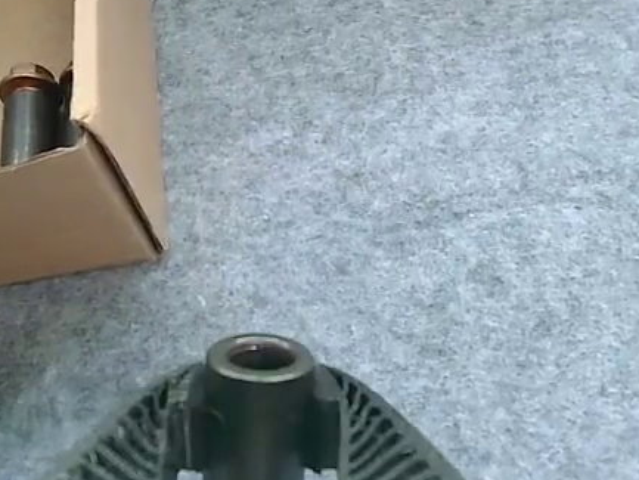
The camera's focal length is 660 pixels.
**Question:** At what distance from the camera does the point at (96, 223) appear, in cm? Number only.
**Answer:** 18.3

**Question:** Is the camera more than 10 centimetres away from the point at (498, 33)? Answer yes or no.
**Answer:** Yes

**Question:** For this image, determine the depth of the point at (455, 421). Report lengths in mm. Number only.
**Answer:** 180

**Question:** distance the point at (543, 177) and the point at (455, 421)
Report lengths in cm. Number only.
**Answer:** 8.7

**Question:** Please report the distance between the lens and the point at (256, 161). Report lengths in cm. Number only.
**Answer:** 22.8

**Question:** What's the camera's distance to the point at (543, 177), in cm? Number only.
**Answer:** 21.8

